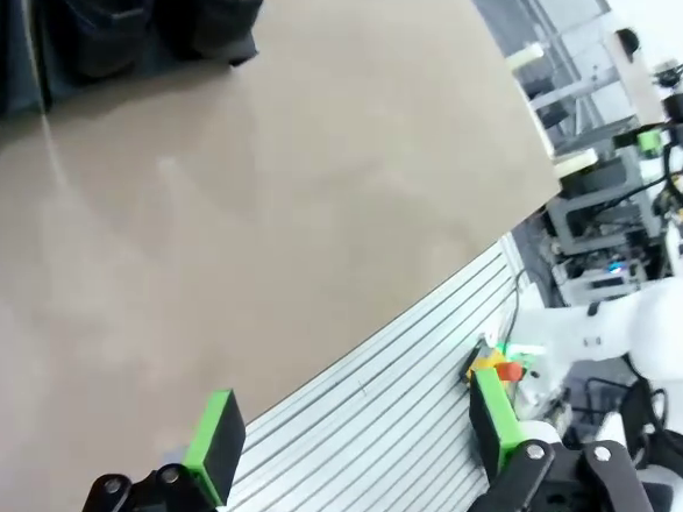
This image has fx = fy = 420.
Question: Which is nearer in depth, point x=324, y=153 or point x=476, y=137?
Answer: point x=324, y=153

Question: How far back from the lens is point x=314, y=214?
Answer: 18.9 inches

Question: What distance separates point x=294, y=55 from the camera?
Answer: 19.8 inches

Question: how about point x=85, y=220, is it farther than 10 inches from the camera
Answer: yes

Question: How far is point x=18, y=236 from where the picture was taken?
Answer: 11.7 inches

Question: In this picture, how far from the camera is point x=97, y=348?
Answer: 12.8 inches

